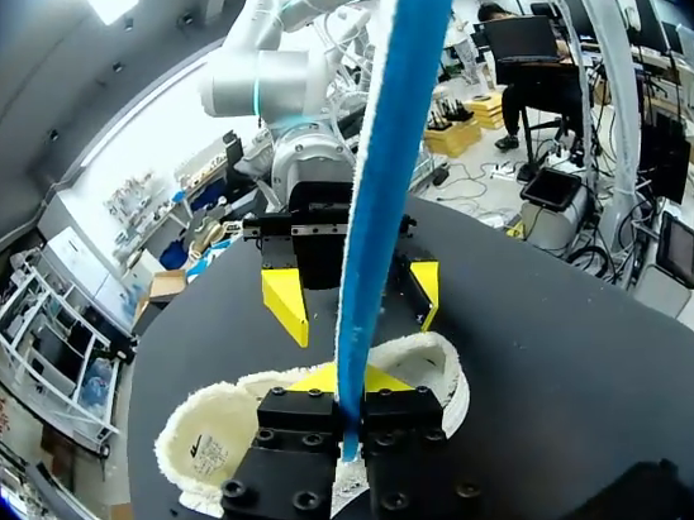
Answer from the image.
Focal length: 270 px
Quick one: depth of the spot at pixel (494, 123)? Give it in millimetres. 1990 millimetres from the camera.
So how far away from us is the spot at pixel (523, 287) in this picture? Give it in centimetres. I'd estimate 19.8 centimetres.
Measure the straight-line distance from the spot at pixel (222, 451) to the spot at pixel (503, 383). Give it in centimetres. It comes to 19.5 centimetres.
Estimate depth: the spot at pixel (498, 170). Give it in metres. The camera is 1.589 metres from the spot at pixel (498, 170).
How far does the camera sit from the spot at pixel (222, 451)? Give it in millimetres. Approximately 118 millimetres.
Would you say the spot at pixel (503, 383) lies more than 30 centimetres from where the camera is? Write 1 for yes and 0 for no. 0
